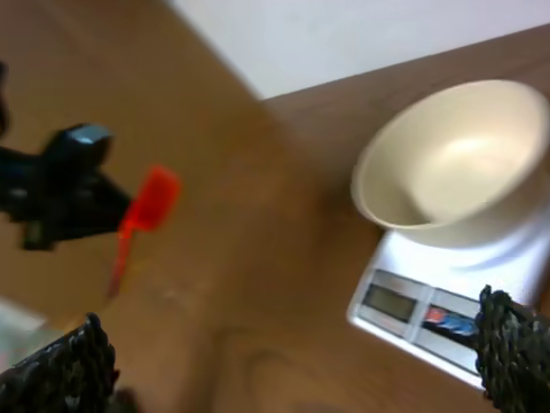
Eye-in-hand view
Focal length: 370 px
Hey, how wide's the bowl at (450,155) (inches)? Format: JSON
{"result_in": 6.6}

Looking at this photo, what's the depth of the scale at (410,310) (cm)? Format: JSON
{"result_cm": 34.6}

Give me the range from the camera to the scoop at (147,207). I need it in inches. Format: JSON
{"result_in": 12.8}

